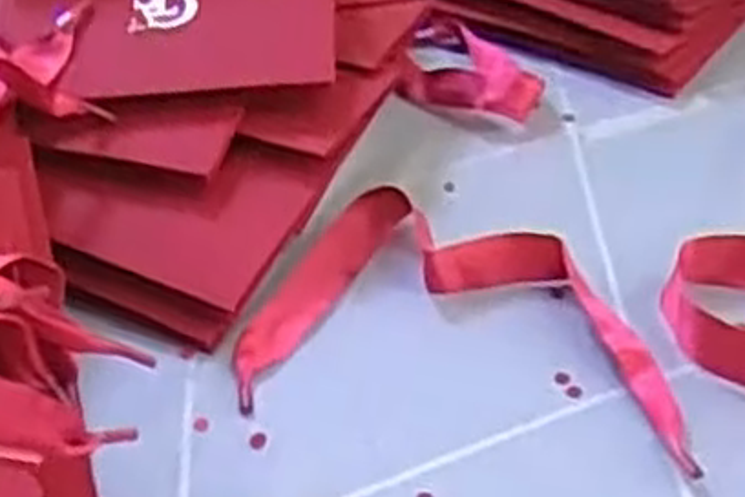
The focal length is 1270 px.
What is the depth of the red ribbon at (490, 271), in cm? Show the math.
Edges: (233, 348), (682, 413)
Actual size ≈ 15.9 cm
Apparent size = √((682 − 233)² + (413 − 348)²) = 454 px
Distance from the camera = focal length × actual size ÷ apparent size = 1270 × 15.9 ÷ 454 = 44.5 cm
